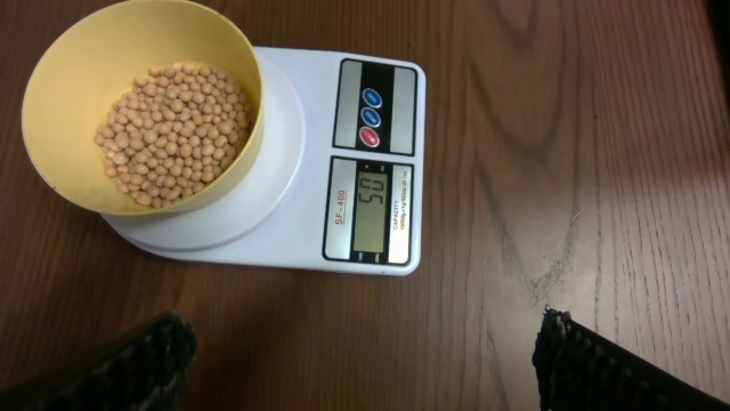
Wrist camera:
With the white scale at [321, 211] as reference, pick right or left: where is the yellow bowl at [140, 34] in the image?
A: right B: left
B
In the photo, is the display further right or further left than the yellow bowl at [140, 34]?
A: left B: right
B
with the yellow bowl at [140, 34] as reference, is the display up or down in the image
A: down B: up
A
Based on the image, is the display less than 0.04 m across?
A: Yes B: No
A
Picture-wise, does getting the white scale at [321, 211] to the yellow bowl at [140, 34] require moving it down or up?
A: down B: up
B
